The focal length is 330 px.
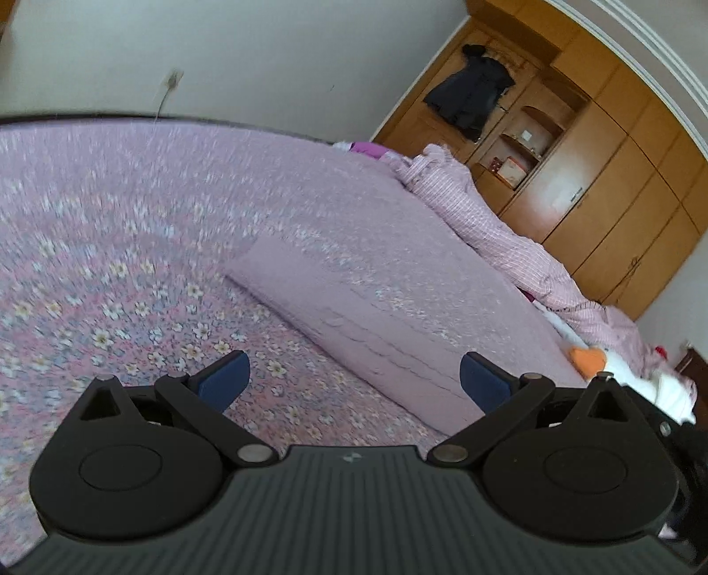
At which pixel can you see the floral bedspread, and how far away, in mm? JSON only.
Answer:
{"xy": [110, 247], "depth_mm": 187}

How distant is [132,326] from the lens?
16.3 centimetres

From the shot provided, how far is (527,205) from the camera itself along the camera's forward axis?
2383 mm

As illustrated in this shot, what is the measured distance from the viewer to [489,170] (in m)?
2.730

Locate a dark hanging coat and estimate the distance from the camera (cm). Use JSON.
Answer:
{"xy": [473, 94], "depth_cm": 254.3}

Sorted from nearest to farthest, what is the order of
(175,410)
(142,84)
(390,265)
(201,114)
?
(175,410)
(390,265)
(142,84)
(201,114)

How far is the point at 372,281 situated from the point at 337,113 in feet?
8.056

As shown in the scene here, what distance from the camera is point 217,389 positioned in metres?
0.108

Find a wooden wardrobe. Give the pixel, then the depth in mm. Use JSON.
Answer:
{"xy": [597, 146], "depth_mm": 1977}

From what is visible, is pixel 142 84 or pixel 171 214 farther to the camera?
pixel 142 84

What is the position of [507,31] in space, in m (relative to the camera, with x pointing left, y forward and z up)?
(-1.457, 2.220, 2.358)

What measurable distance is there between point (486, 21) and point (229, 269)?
3.514m

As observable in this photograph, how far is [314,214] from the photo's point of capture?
0.426 m

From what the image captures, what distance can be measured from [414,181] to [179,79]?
127.7 centimetres

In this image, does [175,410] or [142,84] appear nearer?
[175,410]

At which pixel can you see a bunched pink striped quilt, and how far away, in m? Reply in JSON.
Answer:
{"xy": [506, 233], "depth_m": 0.896}

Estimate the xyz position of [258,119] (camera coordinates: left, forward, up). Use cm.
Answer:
(60.2, 190.5, 103.8)

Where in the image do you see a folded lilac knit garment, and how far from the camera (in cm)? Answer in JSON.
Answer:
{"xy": [354, 318], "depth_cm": 30.9}

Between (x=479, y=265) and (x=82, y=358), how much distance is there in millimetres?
814

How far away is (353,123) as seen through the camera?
270.2 centimetres

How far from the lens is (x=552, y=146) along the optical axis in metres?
2.337

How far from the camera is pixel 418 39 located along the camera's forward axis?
224.7cm
